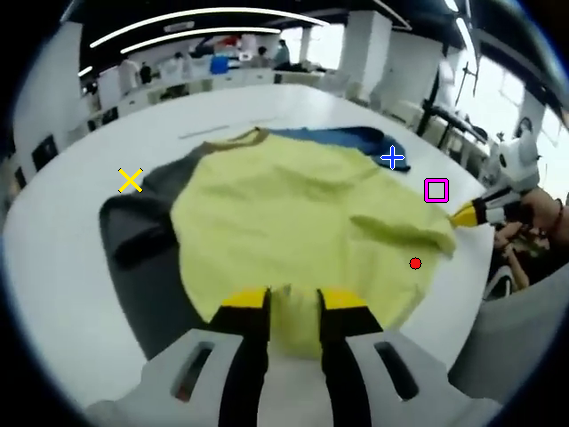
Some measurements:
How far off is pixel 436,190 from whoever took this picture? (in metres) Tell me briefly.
0.295 m, roughly.
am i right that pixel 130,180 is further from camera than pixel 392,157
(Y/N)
N
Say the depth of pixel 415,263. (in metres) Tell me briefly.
Looks like 0.176 m.
